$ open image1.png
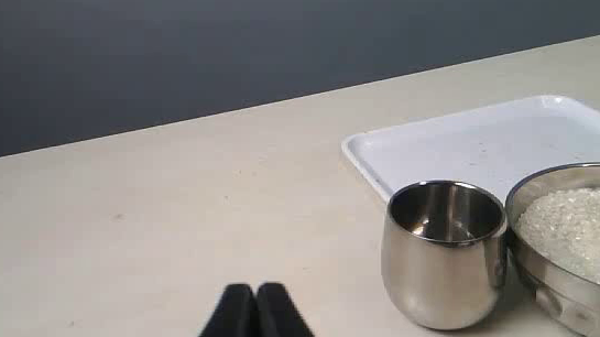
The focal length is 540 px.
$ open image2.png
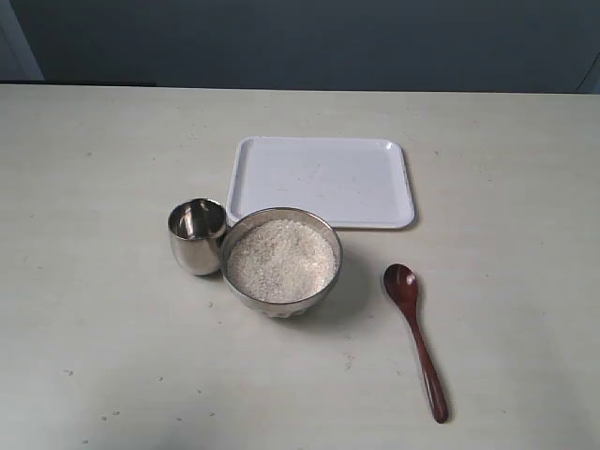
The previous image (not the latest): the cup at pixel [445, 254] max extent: 10.7 cm
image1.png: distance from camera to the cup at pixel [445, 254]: 32.4 cm
